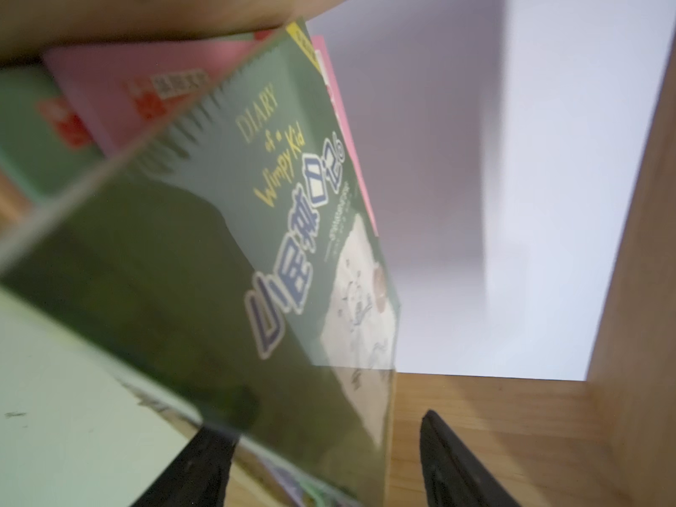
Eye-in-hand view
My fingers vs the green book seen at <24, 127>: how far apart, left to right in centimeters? Left by 7.0 cm.
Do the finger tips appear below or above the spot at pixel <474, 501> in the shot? Above.
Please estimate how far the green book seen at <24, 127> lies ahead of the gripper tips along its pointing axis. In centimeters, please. About 1.0 cm.
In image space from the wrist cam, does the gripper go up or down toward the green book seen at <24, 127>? Up.
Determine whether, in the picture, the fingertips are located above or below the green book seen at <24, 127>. Below.
